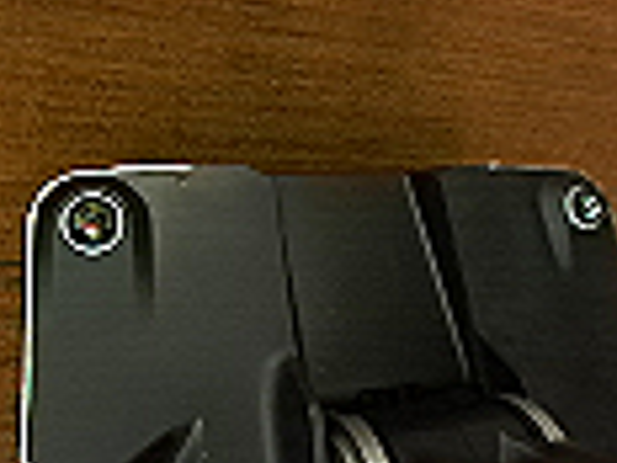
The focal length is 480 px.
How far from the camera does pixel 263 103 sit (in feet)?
2.63

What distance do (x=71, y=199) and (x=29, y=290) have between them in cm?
8.5

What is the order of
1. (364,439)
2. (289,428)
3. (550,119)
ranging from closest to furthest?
(364,439)
(289,428)
(550,119)

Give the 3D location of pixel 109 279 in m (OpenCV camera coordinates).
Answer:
(-0.175, 0.042, 0.411)

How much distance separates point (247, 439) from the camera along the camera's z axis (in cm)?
39.8

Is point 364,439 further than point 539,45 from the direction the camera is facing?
No

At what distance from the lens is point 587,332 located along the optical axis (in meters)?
0.55

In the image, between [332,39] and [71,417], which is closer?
[71,417]

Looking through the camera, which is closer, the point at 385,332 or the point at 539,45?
the point at 385,332

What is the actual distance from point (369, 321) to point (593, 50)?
0.83 meters

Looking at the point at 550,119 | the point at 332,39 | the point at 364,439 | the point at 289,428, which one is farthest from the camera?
the point at 550,119

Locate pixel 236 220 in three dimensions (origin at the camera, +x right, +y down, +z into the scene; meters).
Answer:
(-0.069, -0.010, 0.463)

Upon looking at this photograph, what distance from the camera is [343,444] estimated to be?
364 millimetres

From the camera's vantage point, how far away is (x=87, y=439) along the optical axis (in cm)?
37.6

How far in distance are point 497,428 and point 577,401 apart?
180 mm

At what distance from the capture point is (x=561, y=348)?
533 millimetres

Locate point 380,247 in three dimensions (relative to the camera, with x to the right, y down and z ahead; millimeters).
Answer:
(79, 18, 545)

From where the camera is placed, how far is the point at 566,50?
98.6cm

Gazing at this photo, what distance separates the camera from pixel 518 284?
0.54 m

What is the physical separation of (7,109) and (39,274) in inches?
16.19

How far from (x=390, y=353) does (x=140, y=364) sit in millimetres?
246

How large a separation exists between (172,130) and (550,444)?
0.63m

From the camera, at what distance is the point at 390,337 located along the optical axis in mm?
505
